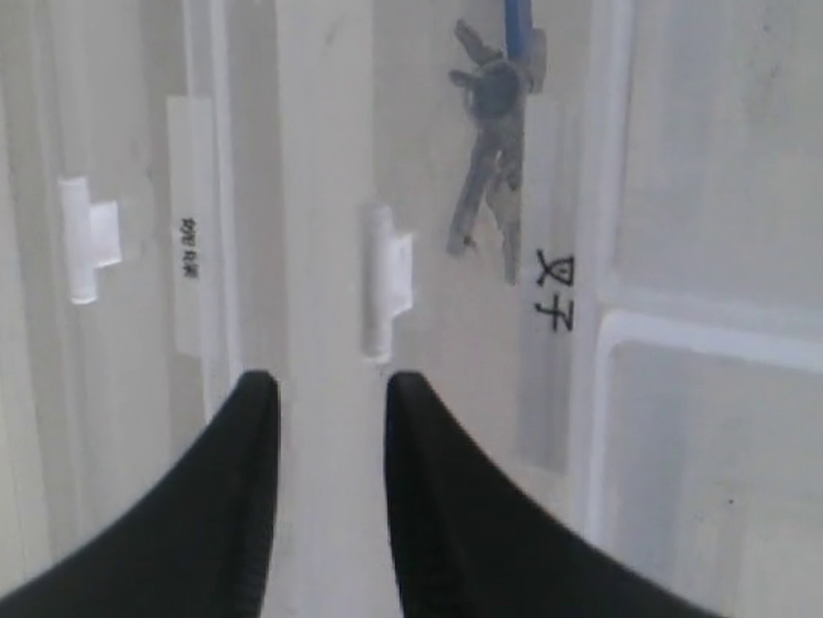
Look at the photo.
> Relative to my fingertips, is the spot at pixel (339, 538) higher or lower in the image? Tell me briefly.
In the image, the spot at pixel (339, 538) appears lower than the fingertips.
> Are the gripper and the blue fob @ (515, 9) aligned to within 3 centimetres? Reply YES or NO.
NO
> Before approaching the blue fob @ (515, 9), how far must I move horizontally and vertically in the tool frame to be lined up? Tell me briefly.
Go 0.034 metres to the right and 0.060 metres up.
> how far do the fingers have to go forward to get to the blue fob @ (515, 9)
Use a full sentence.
Measured along the approach axis, the fingertips are short of the blue fob @ (515, 9) by 0.047 metres.
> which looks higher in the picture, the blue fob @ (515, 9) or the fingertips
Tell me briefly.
The blue fob @ (515, 9) is higher in the picture.
